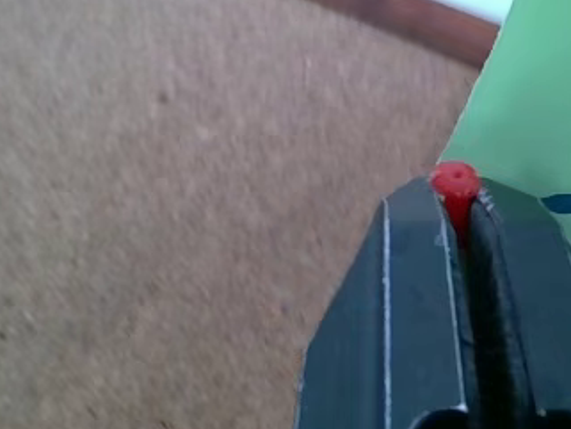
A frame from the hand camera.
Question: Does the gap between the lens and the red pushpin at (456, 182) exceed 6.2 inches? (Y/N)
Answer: N.

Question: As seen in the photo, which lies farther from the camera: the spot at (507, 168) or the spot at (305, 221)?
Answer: The spot at (305, 221).

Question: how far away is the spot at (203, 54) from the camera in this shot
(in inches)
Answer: 8.6 inches.

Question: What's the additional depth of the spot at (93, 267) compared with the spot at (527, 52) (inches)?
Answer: 3.4 inches.

